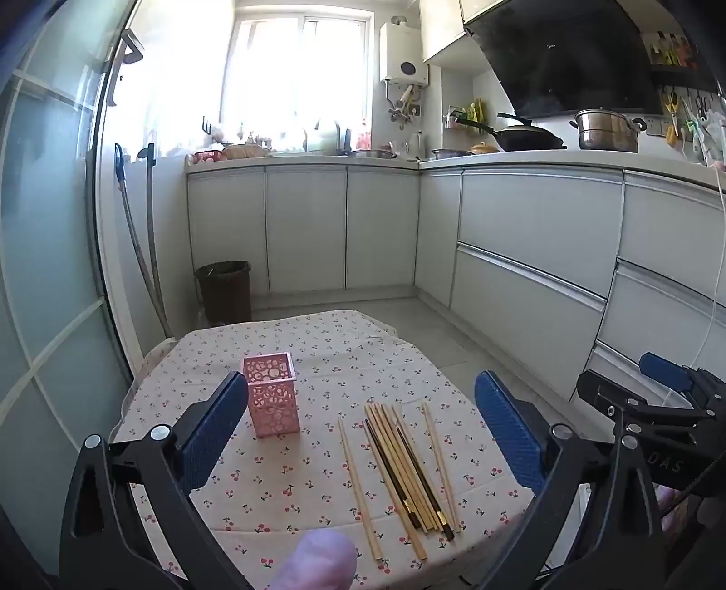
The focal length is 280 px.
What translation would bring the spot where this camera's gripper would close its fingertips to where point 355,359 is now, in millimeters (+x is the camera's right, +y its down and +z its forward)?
(-15, 95, 438)

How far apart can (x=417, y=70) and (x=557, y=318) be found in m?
1.891

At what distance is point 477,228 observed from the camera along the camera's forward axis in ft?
3.347

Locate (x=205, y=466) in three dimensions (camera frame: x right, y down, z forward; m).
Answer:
(-0.052, 0.056, 0.068)

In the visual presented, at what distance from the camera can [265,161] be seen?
1.157 metres

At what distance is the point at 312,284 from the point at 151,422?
1.158 m

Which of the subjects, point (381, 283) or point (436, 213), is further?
point (381, 283)

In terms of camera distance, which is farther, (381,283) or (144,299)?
(381,283)

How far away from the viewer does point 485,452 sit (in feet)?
1.089

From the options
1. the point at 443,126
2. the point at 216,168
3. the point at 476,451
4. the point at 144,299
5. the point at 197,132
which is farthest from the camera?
the point at 443,126

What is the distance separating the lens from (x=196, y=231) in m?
1.179

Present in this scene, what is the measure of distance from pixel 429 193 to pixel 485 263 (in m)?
0.540

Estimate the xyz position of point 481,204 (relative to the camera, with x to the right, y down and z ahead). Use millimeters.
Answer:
(456, -353, 970)

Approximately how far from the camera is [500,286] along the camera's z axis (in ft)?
3.045

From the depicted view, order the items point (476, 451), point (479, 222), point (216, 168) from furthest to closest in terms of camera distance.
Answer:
point (216, 168) > point (479, 222) > point (476, 451)

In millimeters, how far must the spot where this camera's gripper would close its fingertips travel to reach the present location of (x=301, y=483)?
269

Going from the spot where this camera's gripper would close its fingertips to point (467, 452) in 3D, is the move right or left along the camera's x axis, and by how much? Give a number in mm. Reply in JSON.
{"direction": "right", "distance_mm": 150}

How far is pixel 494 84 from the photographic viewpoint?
1.292 metres

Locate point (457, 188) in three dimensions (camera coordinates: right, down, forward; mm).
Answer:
(409, -471, 1108)

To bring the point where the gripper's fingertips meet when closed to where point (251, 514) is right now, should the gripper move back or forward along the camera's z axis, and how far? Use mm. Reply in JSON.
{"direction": "forward", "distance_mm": 103}

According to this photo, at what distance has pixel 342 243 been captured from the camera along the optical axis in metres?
1.420

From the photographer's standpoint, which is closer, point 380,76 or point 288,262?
point 288,262

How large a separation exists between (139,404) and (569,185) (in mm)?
1124

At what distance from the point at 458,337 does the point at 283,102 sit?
74.95 inches

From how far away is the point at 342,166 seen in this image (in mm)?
1281

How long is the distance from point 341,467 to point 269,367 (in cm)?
18.0

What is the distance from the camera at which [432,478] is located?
0.301 metres
